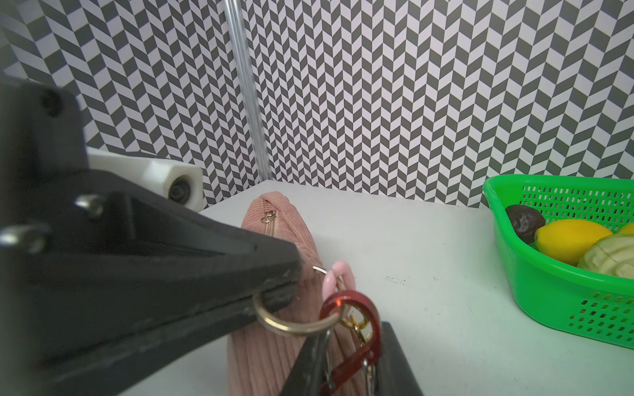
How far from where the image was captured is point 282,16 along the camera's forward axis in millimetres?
533

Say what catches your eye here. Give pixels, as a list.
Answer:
- thin gold ring [291,329]

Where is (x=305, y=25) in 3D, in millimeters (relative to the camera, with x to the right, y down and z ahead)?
(-58, -394, 518)

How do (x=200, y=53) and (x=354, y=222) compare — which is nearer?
(x=354, y=222)

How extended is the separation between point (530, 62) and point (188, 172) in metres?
0.54

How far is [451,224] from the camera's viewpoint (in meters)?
0.45

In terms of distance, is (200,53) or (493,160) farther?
(200,53)

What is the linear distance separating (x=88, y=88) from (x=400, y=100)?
23.06 inches

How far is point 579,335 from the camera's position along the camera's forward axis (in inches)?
9.19

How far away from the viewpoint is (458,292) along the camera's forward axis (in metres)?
0.29

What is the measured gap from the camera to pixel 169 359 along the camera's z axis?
0.06 metres

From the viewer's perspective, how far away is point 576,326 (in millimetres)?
223

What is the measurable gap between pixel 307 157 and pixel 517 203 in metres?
0.49

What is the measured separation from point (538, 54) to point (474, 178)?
21.7cm

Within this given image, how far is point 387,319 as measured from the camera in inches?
10.48

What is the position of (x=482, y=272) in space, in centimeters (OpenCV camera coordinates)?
(22.1, 9.1, 32.3)

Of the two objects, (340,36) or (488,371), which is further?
(340,36)

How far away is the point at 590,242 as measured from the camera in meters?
0.27
